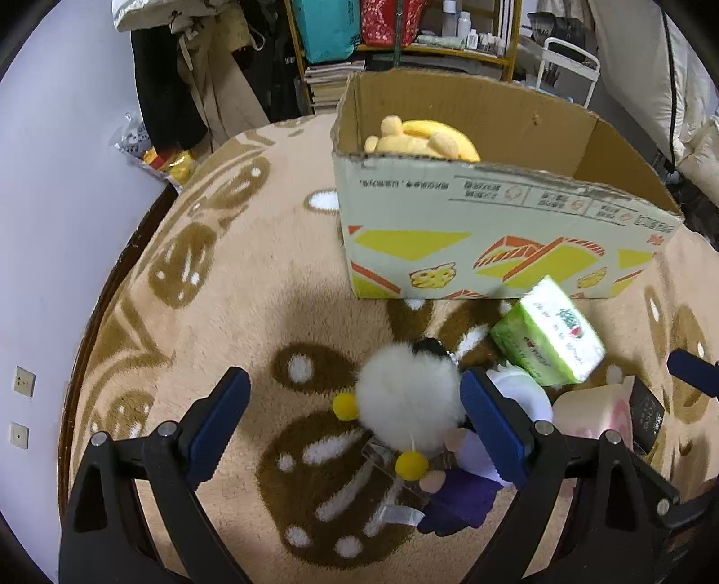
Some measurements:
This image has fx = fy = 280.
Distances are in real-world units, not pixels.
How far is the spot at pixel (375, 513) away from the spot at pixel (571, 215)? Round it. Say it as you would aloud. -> Twenty centimetres.
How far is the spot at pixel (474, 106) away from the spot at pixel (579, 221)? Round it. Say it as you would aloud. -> Fourteen centimetres.
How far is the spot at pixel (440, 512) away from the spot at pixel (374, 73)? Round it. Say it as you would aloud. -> Twenty-nine centimetres.
